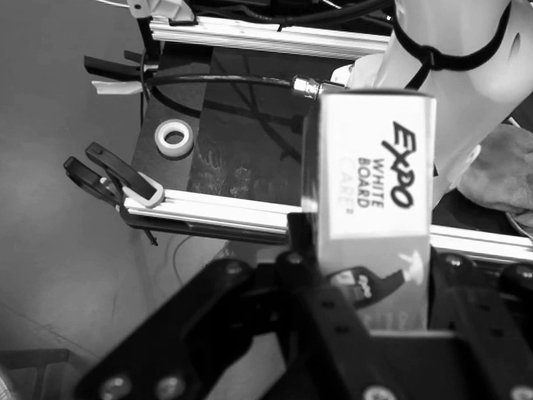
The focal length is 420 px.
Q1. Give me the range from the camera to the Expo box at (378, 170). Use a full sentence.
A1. The range from the camera to the Expo box at (378, 170) is 12.6 centimetres.

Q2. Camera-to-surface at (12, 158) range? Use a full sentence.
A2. The distance from the camera to the surface at (12, 158) is 158.0 centimetres.

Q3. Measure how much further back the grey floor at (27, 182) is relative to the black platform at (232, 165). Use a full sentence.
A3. Relative to the camera, the grey floor at (27, 182) is deeper than the black platform at (232, 165) by 105.7 centimetres.

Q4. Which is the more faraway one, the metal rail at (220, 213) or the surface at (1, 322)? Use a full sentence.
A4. Depth comparison of the metal rail at (220, 213) and the surface at (1, 322): the farther is the surface at (1, 322).

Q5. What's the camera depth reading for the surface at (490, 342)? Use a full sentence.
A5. Looking through the camera, the surface at (490, 342) is about 8.4 centimetres away.

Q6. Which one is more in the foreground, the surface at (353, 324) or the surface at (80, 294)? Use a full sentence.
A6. Comparing the surface at (353, 324) with the surface at (80, 294), the nearer to the camera is the surface at (353, 324).

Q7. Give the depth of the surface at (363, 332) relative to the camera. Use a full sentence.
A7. The camera is separated from the surface at (363, 332) by 8.8 centimetres.

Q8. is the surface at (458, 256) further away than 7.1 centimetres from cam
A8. yes

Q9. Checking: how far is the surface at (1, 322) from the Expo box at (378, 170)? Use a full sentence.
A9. The 3D distance between the surface at (1, 322) and the Expo box at (378, 170) comes to 156.0 centimetres.

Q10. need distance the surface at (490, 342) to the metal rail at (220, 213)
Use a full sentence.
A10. A string stretched from the surface at (490, 342) to the metal rail at (220, 213) would measure 37.1 centimetres.

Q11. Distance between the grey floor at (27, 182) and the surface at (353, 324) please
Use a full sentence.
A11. The surface at (353, 324) lies at a distance from the grey floor at (27, 182) of about 171.0 centimetres.

